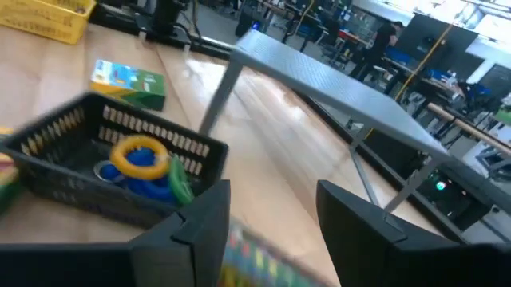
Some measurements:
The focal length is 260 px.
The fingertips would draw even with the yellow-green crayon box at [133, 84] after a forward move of 27 cm.
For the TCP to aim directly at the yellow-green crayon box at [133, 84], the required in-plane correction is 18 cm to the left and 1 cm up.
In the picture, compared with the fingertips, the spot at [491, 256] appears lower.
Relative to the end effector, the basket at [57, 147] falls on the left.
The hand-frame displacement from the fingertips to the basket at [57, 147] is 19 cm to the left, 3 cm down and 12 cm forward.
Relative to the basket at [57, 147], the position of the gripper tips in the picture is lower.
